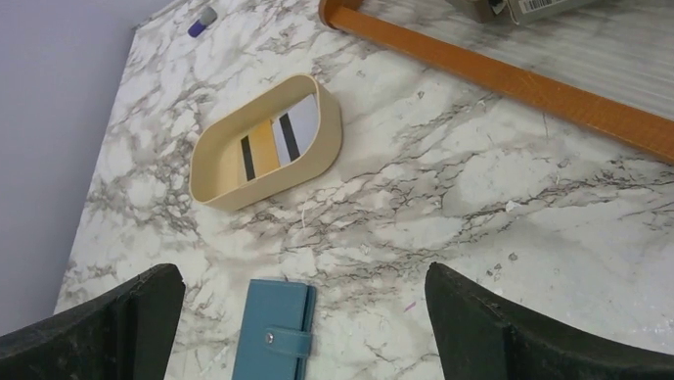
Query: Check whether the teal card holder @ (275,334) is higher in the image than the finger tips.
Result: no
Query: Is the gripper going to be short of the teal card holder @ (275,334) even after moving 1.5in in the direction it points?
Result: yes
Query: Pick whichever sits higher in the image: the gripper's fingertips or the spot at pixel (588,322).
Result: the gripper's fingertips
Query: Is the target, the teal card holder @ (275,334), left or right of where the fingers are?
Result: left
